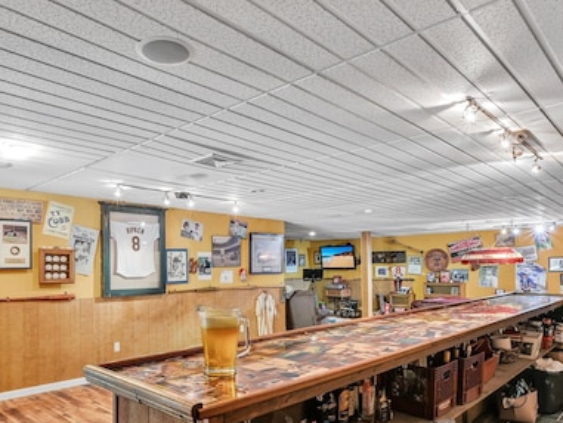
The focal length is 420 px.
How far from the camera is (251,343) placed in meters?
2.13

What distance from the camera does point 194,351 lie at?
1.83m

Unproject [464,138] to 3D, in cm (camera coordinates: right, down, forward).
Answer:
(134, -52, 341)

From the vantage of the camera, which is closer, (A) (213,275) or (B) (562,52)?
(B) (562,52)

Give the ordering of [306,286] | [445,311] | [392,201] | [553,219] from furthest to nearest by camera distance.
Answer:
[306,286]
[553,219]
[392,201]
[445,311]

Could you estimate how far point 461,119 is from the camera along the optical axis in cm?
297

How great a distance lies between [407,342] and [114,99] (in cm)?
208

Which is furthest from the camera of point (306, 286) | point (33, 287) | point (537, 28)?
point (306, 286)

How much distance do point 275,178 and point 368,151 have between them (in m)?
1.24

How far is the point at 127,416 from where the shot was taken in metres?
1.36

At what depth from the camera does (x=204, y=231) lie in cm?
711

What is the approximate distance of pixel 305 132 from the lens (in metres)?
3.15

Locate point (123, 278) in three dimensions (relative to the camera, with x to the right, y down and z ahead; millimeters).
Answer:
(-2310, 983, 5759)

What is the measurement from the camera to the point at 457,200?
6.52 m

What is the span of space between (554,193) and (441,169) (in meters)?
2.48

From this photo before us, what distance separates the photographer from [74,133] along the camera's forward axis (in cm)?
293

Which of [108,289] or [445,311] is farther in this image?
[108,289]

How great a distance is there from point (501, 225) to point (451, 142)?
8.06 metres

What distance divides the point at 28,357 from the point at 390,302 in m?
10.3

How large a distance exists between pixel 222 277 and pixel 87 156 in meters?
4.24

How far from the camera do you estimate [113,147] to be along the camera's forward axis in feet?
10.8

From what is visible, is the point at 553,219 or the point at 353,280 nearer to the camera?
the point at 553,219

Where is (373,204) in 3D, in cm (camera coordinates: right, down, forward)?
(138, -6, 679)
